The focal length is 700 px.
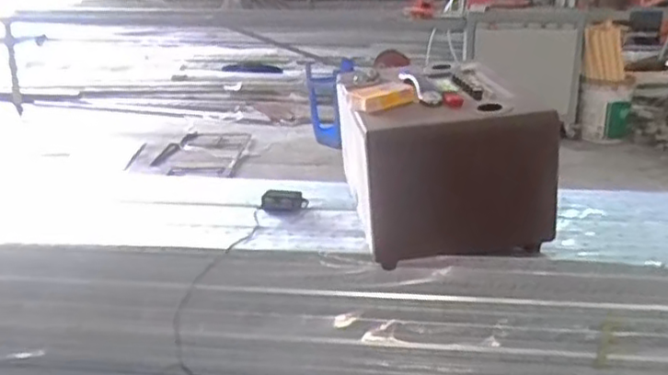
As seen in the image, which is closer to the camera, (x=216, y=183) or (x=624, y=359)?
(x=624, y=359)

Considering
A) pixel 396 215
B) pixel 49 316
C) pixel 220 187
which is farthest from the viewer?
pixel 220 187

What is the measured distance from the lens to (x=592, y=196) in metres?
1.278

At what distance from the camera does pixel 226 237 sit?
112.6cm

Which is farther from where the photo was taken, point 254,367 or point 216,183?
point 216,183

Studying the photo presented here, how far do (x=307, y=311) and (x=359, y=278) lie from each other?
4.09 inches

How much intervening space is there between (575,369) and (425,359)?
0.757ft

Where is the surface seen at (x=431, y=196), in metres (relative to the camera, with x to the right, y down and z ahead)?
(0.143, 0.013, 1.028)

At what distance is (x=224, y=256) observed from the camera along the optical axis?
1.076m

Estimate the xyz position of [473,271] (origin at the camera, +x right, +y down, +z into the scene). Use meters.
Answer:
(0.208, 0.126, 1.042)

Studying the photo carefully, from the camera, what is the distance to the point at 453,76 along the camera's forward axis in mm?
1168

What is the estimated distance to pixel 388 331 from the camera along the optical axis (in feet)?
3.555

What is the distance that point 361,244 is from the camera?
3.512 ft

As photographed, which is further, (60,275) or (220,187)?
(220,187)

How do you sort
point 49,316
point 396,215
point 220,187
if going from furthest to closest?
point 220,187, point 49,316, point 396,215

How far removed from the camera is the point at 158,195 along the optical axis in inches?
55.30

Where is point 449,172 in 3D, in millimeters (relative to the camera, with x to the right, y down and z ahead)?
(167, -22, 1010)

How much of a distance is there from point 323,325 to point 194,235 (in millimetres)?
256

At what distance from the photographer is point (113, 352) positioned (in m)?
1.168

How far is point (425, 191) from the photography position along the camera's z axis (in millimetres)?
1024

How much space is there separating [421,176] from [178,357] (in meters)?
0.479

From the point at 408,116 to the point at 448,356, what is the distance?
38.3cm

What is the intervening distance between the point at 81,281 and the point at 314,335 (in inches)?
15.25
